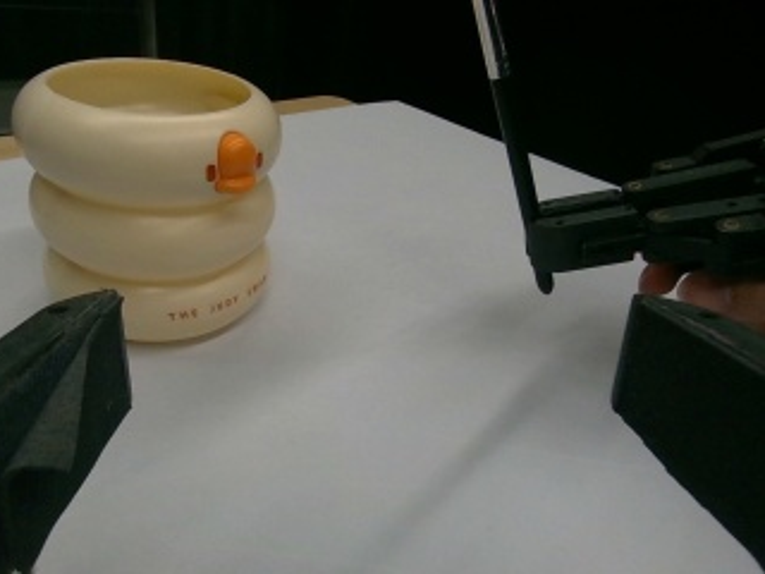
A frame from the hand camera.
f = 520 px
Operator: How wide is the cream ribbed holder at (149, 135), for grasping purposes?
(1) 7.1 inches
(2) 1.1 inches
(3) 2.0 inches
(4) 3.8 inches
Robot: (4)
